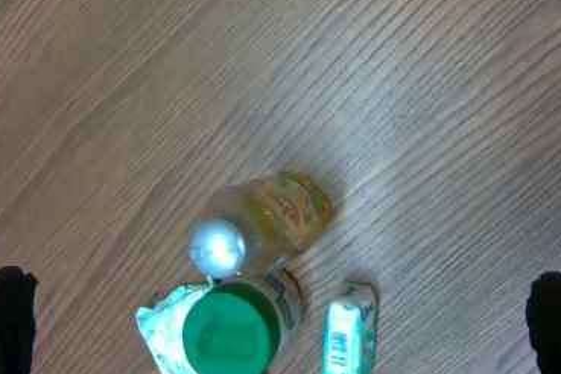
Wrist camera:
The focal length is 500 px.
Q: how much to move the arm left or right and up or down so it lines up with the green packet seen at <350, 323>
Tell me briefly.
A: 3.9 centimetres right and 20.4 centimetres down, then it's aligned.
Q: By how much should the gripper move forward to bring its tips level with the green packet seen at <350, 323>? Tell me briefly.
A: Looks like 18.1 centimetres.
